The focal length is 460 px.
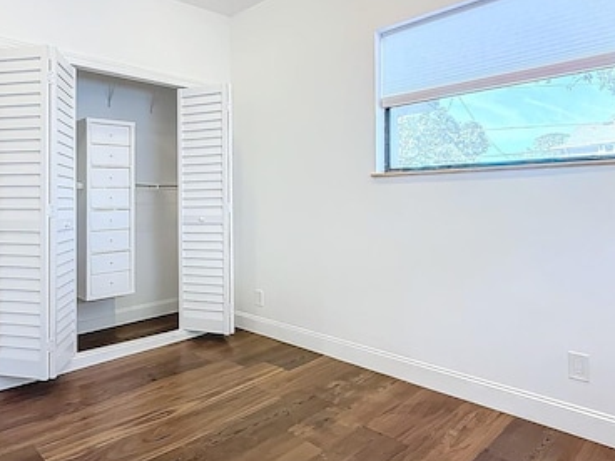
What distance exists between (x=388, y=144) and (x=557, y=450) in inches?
72.5

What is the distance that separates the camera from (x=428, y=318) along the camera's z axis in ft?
9.27

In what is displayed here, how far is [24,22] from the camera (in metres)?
2.70

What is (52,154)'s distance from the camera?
2.62 metres

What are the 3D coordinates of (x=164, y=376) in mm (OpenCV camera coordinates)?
(-931, 937, 2906)

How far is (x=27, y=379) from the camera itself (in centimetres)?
274

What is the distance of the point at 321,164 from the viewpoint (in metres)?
3.31

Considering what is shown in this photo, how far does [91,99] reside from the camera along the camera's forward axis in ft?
12.6

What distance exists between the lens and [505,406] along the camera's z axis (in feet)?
8.42

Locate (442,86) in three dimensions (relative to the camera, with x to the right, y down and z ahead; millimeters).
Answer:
(768, -848, 2739)

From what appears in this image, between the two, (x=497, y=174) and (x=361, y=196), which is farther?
(x=361, y=196)

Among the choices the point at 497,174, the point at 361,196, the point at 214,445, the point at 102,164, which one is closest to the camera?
the point at 214,445

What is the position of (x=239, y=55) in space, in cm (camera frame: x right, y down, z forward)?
(-60, -151, 386)

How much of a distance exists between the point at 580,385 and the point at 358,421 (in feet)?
3.46

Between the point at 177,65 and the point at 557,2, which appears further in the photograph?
the point at 177,65

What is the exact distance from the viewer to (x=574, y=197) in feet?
7.55

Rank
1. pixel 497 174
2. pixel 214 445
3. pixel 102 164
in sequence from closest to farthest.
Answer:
pixel 214 445 → pixel 497 174 → pixel 102 164

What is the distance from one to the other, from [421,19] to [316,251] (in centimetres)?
166

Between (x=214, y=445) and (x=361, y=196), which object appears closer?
(x=214, y=445)

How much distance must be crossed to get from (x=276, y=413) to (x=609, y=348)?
1.60 meters

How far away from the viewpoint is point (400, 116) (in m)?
2.97

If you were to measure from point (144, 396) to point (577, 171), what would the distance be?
8.36 ft

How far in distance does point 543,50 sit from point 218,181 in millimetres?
2268
